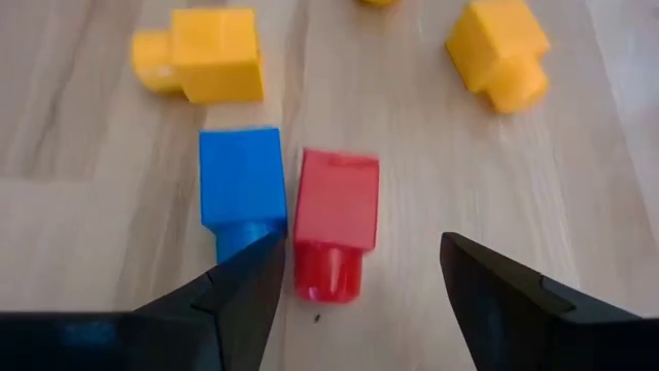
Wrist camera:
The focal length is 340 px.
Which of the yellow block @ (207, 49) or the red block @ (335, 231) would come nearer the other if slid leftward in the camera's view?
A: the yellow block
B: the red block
B
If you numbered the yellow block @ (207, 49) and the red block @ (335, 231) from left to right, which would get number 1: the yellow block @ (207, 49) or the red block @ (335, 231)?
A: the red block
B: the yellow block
B
